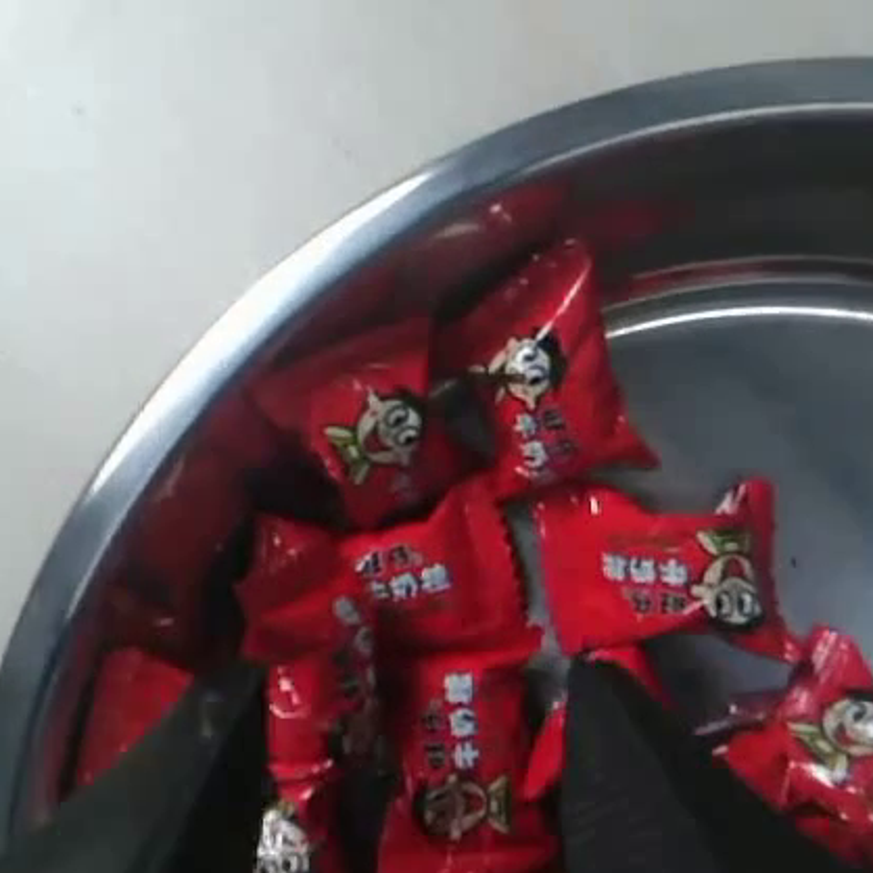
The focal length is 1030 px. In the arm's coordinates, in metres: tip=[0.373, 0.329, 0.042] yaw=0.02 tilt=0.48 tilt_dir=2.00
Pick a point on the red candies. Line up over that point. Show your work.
Red candies: at (462, 763)
Spot straight below the gripper: (464, 685)
Gap right in the image ≈ 0.000 m
Gap up in the image ≈ -0.011 m
Image right, in the arm's axes = (cos(yaw), sin(yaw)) = (cos(0.02), sin(0.02)) = (1.000, 0.020)
Image up, in the arm's axes = (-sin(yaw), cos(yaw)) = (-0.020, 1.000)
Move = gap right × image right + gap up × image up = 0.000 × (1.000, 0.020) + (-0.011) × (-0.020, 1.000) = (0.000, -0.011) m
Target = tip + move = (0.373, 0.329) + (0.000, -0.011) = (0.373, 0.318) m
Distance to move = √(0.000² + (-0.011)²) = 0.011 m
Already lined up (within 0.02 m)? 0.011 < 0.02, so yes
